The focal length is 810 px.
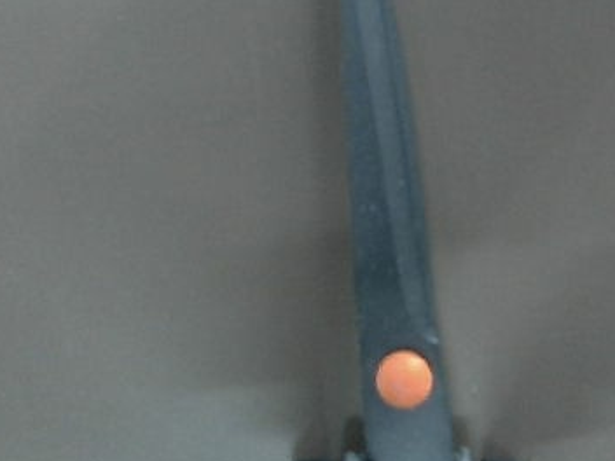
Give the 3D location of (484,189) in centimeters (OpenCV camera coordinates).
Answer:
(3.1, -0.7, 14.0)

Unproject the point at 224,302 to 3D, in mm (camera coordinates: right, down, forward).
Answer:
(-15, 13, 146)

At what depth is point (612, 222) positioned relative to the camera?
0.140 m

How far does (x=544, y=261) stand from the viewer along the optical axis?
0.142m

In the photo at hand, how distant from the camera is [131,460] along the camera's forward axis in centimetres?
15.3

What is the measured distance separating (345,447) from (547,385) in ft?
0.127

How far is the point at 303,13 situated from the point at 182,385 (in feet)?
0.229

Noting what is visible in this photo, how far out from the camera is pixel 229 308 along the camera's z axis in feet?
0.481

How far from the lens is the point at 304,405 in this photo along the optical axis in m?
0.149

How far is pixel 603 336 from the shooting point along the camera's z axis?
5.65 inches

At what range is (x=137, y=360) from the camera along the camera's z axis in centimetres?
14.9

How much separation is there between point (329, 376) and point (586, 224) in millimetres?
53

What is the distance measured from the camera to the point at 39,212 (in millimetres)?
145

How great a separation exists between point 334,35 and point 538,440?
8.2 centimetres

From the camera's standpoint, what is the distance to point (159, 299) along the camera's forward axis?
147 millimetres

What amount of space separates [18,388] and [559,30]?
0.115 m

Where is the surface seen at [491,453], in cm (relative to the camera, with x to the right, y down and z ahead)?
(3.4, 4.1, 14.8)

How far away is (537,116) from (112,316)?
83 millimetres
